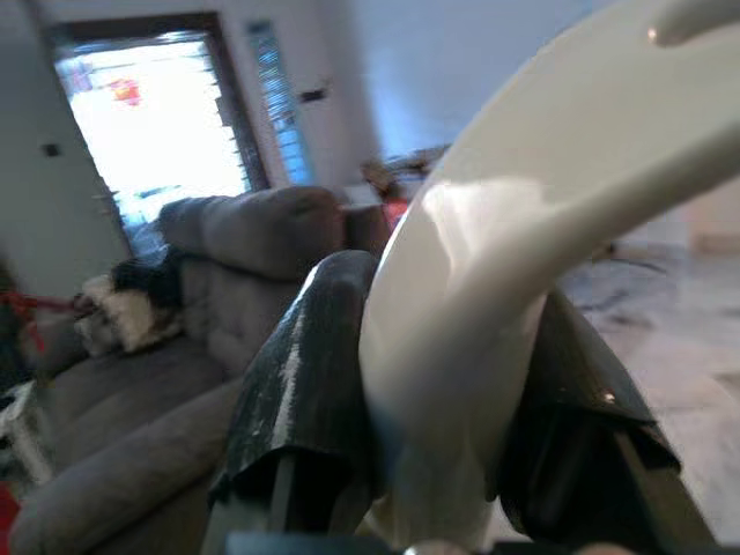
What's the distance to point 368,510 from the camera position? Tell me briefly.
6.6 centimetres.
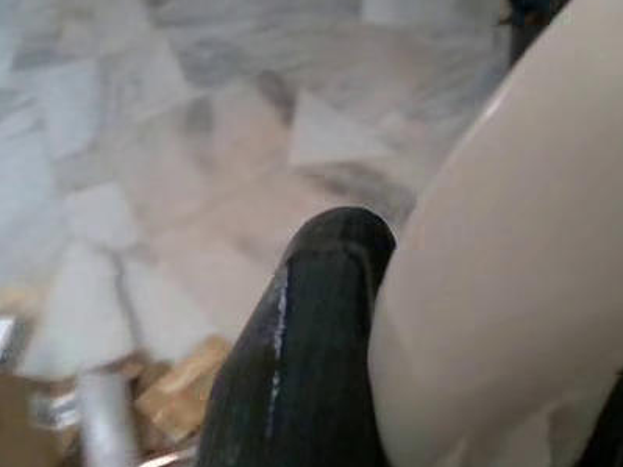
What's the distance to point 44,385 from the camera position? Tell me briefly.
91.2 centimetres.
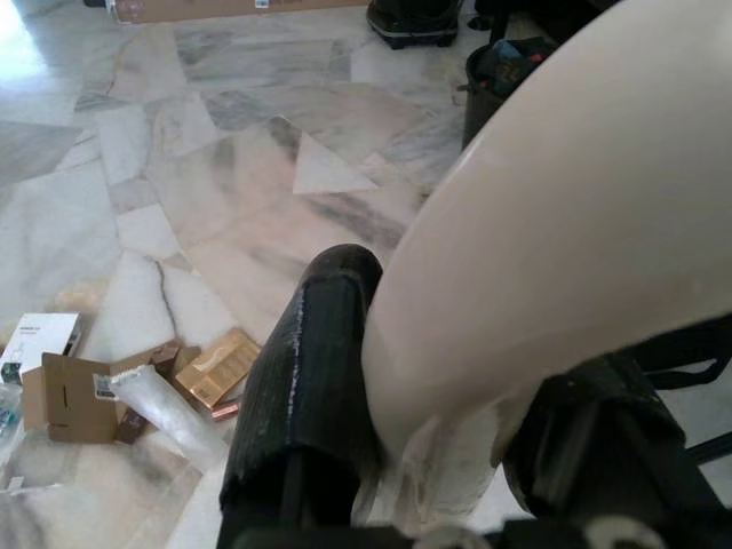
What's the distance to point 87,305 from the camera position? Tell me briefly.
93.0 centimetres.
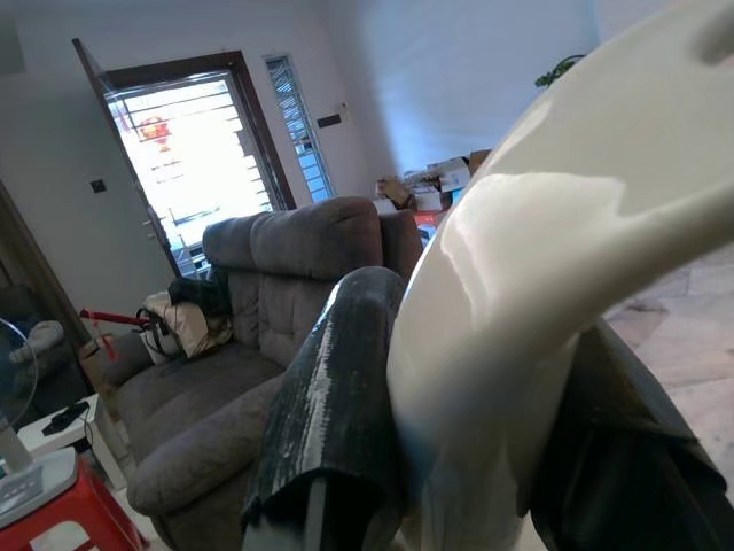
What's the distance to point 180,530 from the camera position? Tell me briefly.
94.0 centimetres.
